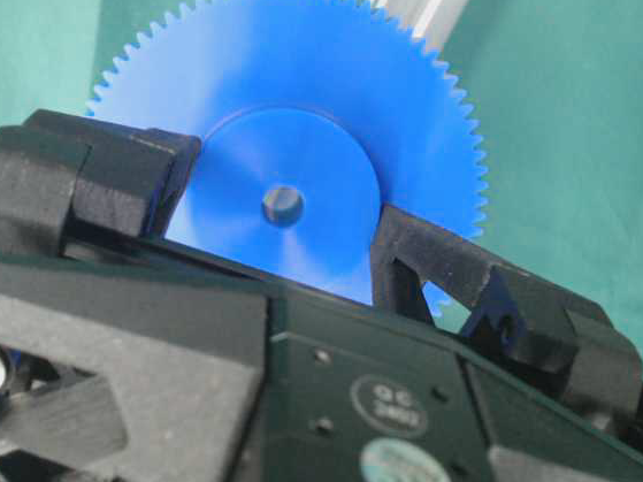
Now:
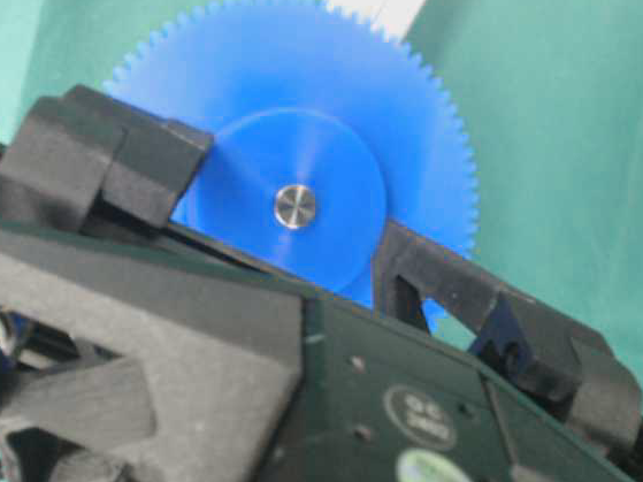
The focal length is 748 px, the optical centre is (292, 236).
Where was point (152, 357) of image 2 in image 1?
moved
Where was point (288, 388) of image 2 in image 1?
moved
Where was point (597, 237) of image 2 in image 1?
[620, 217]
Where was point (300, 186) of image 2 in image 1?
moved
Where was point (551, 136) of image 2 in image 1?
[583, 127]
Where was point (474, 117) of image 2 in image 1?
[513, 112]
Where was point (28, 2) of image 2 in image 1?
[84, 12]
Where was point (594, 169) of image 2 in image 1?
[620, 156]
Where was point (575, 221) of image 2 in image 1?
[601, 203]
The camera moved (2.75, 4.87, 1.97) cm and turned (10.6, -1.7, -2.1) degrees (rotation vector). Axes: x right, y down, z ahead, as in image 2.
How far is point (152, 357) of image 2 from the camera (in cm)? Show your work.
Match in image 1: it moved, so can't triangulate
Estimated depth ≈ 9.3 cm
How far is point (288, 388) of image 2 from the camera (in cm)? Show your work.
Match in image 1: it moved, so can't triangulate
Estimated depth ≈ 9.1 cm
